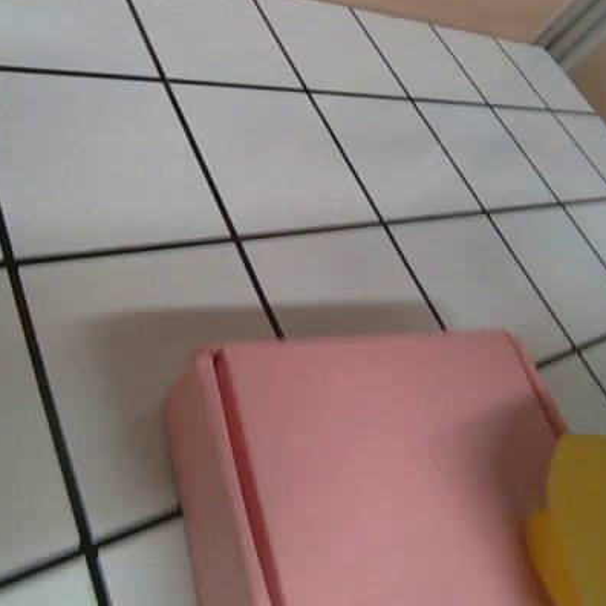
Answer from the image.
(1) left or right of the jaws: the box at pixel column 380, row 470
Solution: Right
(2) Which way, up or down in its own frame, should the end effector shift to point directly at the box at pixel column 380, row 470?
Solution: Down
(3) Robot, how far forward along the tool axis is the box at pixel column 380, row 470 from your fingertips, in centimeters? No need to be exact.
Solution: 7 centimeters
